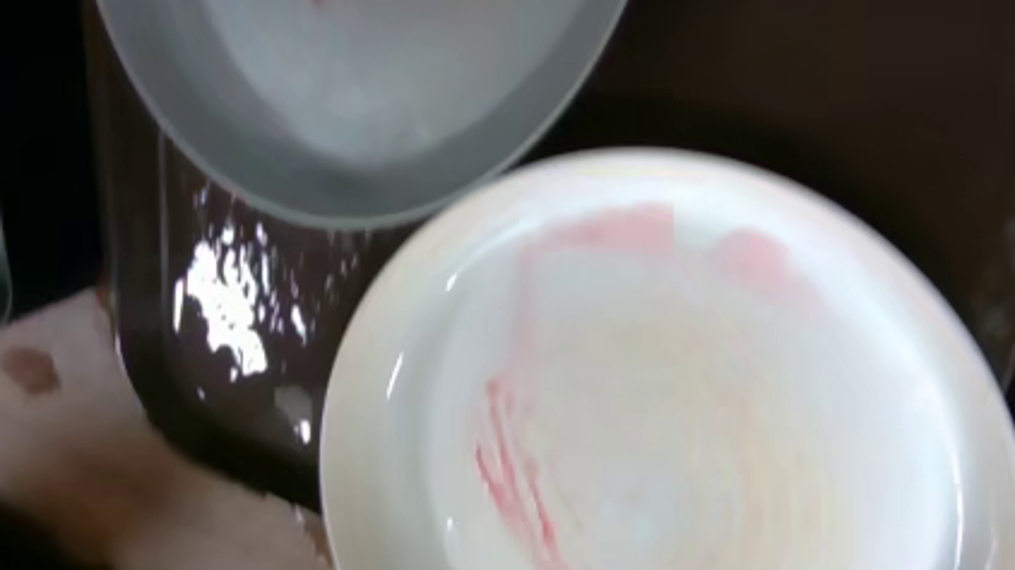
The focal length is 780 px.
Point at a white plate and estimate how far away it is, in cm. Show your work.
Location: (672, 438)
Edge pixels: (333, 544), (1003, 409)
Apparent span = sqrt((1003 - 333)**2 + (544 - 409)**2) = 683 px
True span ~ 19.7 cm
Depth = focal length * true span / apparent span = 780 * 19.7 / 683 = 22.5 cm
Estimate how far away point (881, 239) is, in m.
0.171
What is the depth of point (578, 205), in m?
0.205
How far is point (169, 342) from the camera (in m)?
0.307
